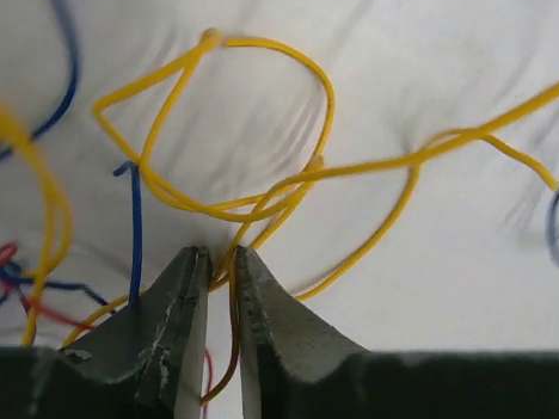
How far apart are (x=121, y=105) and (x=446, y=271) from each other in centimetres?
11.2

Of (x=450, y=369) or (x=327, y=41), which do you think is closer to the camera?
(x=450, y=369)

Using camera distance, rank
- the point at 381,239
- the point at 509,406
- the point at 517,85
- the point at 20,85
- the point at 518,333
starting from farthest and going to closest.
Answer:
the point at 518,333 → the point at 381,239 → the point at 517,85 → the point at 20,85 → the point at 509,406

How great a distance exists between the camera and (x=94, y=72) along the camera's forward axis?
11.3 cm

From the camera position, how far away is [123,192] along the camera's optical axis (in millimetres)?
132

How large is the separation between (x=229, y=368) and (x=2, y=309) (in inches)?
2.94

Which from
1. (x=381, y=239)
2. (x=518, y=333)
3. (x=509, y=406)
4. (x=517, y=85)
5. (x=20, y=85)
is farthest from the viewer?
(x=518, y=333)

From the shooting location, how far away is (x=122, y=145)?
12.4 centimetres

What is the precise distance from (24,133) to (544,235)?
0.504ft

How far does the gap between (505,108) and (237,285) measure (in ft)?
0.28

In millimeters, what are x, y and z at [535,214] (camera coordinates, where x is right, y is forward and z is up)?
(76, 163, -1)

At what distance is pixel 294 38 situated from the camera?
11.9 cm

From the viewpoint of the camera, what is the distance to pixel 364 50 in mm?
124

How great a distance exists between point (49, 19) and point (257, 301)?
74 mm

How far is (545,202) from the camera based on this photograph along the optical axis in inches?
6.36

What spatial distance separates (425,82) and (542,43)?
0.03 meters

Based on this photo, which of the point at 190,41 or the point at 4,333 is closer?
the point at 190,41

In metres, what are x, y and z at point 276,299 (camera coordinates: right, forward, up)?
(-0.001, 0.102, -0.017)

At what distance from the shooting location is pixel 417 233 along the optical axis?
159 millimetres

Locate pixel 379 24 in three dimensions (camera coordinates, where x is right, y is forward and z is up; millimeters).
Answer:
(23, 121, 43)

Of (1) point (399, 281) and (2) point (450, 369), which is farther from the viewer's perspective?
(1) point (399, 281)

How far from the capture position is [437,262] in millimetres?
167

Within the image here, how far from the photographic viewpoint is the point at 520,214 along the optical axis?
16.2 cm
